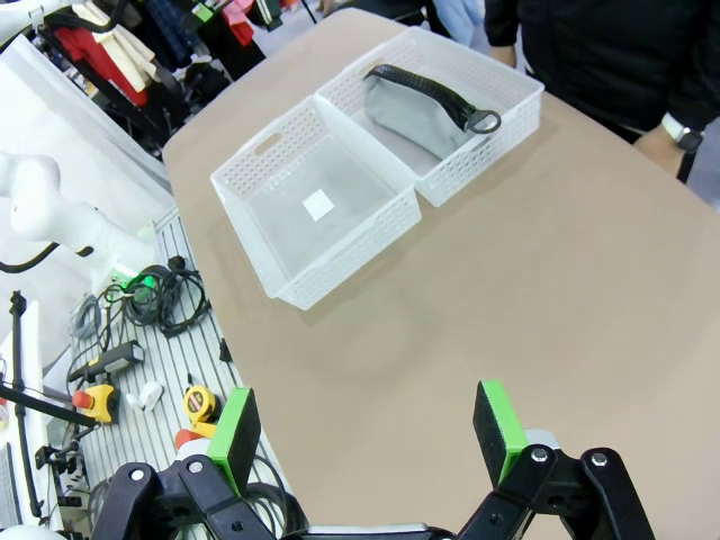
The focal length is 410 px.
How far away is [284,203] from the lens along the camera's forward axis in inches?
24.61

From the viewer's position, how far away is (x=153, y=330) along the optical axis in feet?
2.722

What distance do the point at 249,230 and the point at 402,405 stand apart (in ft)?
1.069

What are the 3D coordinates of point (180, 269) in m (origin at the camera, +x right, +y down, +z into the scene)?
(-0.394, -0.021, 0.841)

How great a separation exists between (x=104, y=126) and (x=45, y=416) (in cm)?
155.9

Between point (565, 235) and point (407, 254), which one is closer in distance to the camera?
point (565, 235)

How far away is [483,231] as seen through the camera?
1.549 feet

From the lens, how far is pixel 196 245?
675 millimetres

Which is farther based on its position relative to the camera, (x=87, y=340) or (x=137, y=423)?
(x=87, y=340)

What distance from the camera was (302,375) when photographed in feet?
1.586

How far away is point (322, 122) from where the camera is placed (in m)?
0.642

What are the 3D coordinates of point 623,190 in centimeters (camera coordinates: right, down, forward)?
(31.9, -10.7, 41.7)

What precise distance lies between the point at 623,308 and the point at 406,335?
242 millimetres

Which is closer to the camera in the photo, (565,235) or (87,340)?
(565,235)

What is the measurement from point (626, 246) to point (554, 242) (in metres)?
0.086

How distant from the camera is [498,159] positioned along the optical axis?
507 millimetres

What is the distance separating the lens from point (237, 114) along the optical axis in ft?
2.705

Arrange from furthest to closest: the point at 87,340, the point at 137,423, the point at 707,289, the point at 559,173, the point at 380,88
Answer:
the point at 87,340
the point at 137,423
the point at 380,88
the point at 559,173
the point at 707,289

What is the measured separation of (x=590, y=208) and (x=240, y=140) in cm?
64.5

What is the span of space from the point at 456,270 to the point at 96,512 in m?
0.901

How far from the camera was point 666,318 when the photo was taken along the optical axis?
0.340 meters

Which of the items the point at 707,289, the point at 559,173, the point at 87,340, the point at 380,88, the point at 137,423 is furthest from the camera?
the point at 87,340

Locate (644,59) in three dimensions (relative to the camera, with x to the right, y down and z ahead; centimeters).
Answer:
(38.9, -30.2, 40.5)
